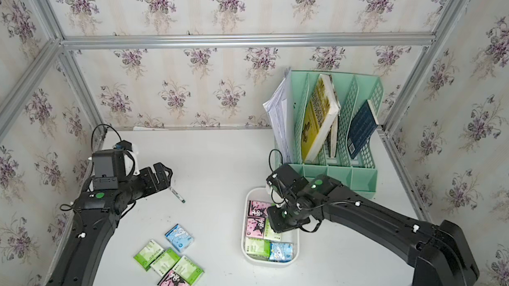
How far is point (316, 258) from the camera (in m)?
0.873
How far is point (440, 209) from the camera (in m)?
0.984
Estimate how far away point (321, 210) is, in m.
0.588
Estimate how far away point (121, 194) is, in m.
0.596
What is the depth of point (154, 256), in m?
0.866
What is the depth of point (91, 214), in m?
0.534
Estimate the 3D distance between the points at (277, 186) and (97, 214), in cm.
37.3
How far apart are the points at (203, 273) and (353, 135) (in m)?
0.718
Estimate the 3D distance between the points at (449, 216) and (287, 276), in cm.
55.7
